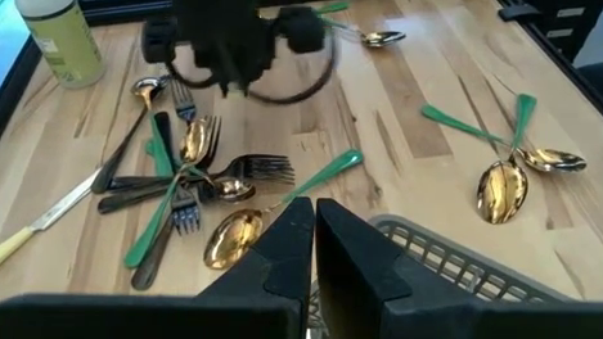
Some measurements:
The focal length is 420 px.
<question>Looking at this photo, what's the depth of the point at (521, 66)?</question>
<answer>24 in.</answer>
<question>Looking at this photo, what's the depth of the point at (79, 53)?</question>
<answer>22 in.</answer>
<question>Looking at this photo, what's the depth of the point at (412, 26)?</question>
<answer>27 in.</answer>
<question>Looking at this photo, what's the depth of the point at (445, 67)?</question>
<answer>24 in.</answer>
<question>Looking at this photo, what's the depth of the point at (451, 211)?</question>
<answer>18 in.</answer>
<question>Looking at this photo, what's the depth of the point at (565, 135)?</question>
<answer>20 in.</answer>
